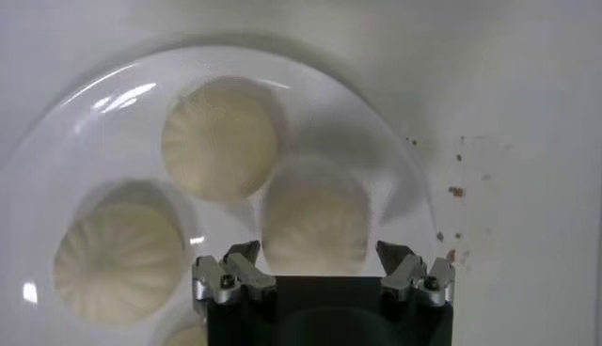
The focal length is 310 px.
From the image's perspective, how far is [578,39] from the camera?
0.277 metres

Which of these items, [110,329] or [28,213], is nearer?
[28,213]

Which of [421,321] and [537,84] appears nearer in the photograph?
[421,321]

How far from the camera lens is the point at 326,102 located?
22.7 cm

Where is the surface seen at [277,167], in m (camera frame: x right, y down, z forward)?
(-0.021, -0.005, 0.241)

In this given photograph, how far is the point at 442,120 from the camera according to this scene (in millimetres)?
263

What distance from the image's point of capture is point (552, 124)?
0.277 meters

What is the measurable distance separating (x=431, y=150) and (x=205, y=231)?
0.197m

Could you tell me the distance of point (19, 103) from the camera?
0.221 m

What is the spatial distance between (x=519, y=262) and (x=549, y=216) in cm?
5.1

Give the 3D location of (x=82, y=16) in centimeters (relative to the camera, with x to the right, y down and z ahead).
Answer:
(-16.4, -11.6, 22.5)

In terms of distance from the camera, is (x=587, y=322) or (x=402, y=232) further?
(x=587, y=322)

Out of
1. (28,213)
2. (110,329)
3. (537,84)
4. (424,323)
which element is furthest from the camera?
(537,84)

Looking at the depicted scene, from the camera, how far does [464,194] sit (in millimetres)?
268

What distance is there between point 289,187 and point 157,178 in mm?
99

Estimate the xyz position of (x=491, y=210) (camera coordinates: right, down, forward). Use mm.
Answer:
(166, 32, 272)

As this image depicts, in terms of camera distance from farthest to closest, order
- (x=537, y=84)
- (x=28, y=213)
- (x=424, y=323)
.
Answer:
(x=537, y=84)
(x=28, y=213)
(x=424, y=323)

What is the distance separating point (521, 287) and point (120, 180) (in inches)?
13.82

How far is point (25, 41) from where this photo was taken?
0.221 meters

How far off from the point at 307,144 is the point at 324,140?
0.014 m

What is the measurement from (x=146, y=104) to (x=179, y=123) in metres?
0.025

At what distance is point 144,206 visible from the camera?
0.229m

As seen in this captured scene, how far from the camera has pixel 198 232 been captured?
0.236 m
